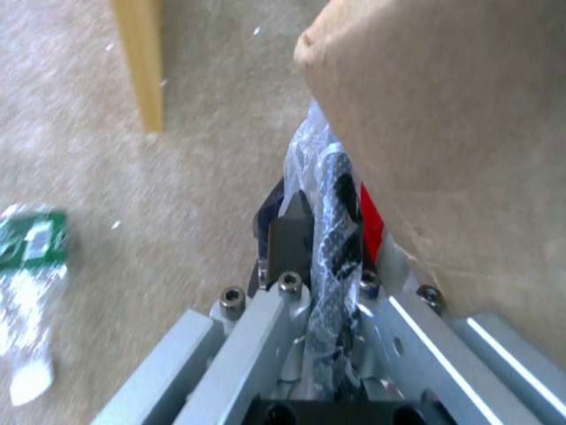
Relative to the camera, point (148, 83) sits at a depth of 34.6 centimeters.
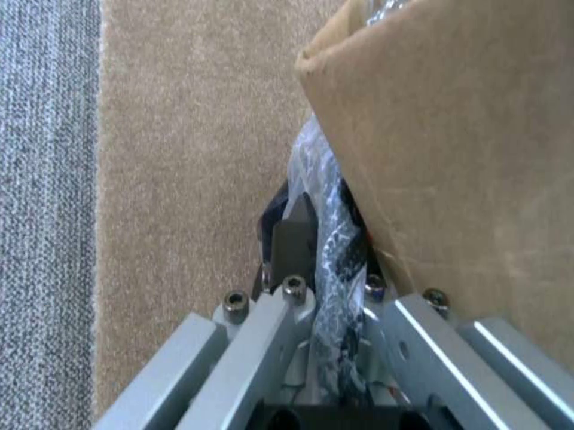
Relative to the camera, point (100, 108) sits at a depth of 31.4 centimeters.
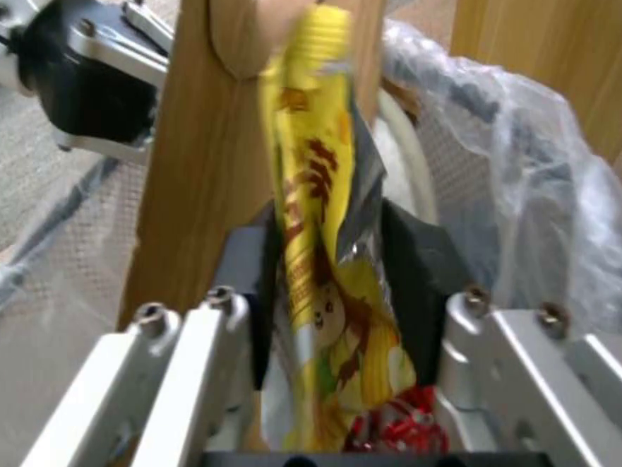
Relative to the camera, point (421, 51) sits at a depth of 13.8 centimeters.
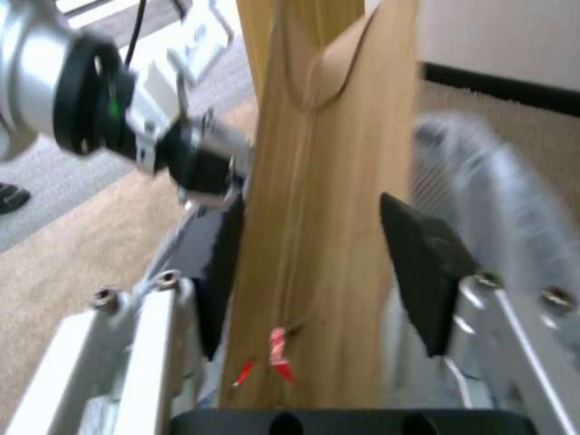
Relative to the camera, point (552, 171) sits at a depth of 66.3 centimeters.
